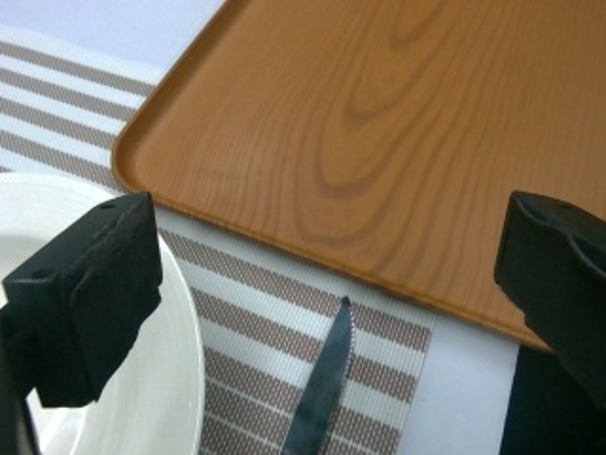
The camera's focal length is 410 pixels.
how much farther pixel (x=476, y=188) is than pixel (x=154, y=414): 66 millimetres.
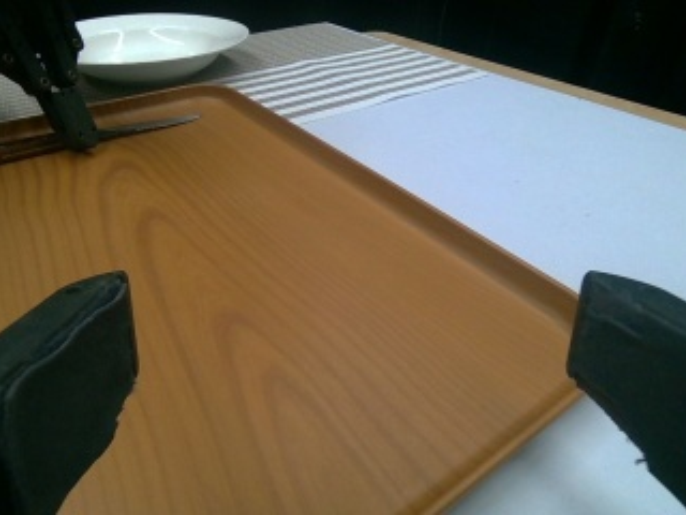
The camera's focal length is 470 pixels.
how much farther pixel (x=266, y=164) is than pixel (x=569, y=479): 156 millimetres.
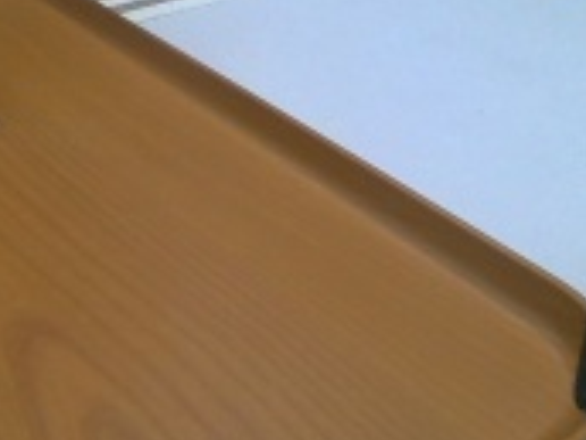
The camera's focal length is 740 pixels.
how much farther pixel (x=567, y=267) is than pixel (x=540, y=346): 39 millimetres.
